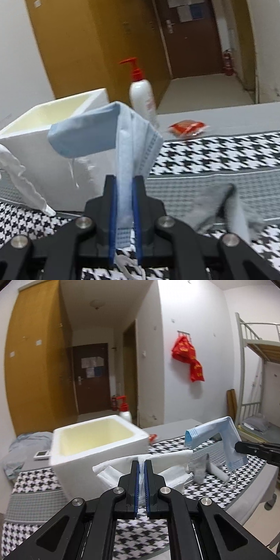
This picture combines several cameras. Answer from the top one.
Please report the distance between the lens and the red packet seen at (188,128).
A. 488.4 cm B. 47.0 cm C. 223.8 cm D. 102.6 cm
B. 47.0 cm

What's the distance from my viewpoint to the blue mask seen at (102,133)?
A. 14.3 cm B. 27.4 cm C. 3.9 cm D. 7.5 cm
A. 14.3 cm

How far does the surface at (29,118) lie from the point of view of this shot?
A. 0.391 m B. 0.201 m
A. 0.391 m

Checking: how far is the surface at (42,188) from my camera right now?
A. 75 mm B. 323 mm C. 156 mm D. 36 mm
B. 323 mm

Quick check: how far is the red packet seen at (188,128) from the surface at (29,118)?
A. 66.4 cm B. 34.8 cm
B. 34.8 cm

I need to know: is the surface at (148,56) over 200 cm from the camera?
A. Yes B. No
A. Yes

